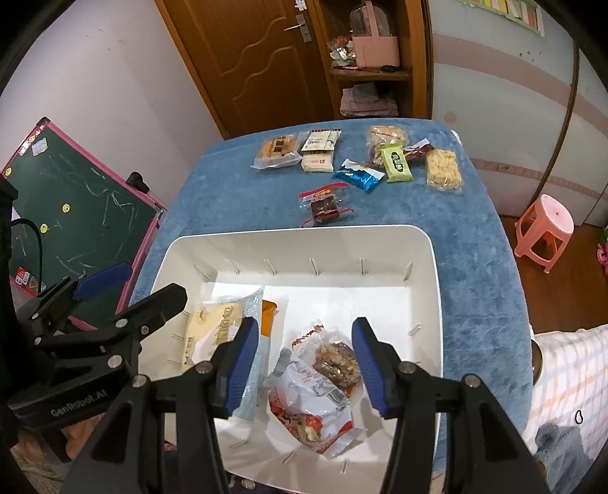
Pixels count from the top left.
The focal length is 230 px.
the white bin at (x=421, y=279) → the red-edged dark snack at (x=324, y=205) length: 18.2 centimeters
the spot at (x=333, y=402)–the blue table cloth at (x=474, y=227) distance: 30.3 centimeters
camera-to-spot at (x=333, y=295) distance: 27.9 centimeters
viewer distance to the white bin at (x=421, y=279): 21.6 centimeters
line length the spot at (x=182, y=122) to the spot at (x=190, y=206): 109.7 centimeters
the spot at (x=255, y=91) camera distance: 118.4 centimeters
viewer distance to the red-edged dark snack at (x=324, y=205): 33.8 centimeters
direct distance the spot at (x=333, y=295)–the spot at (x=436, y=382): 21.1 centimeters
